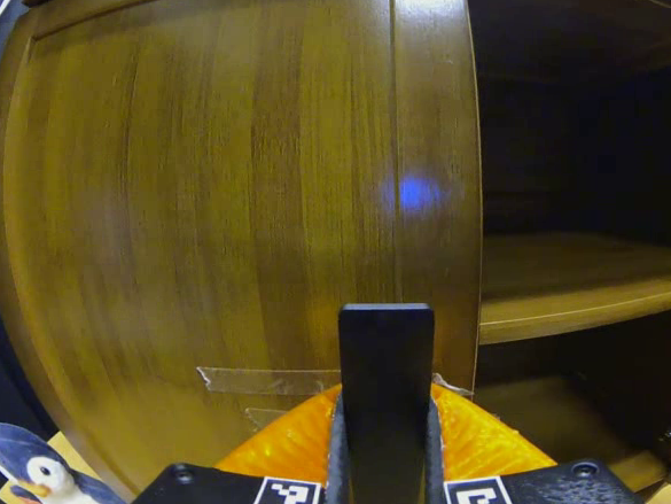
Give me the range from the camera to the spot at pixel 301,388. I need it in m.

0.151 m.

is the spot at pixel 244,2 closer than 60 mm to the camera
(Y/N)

N.

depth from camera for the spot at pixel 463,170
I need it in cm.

12.6 cm.

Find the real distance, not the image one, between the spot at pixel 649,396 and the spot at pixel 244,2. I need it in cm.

50.1 cm.

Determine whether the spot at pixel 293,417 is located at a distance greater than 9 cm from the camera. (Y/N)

Y.

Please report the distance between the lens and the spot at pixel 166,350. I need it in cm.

15.1 cm.

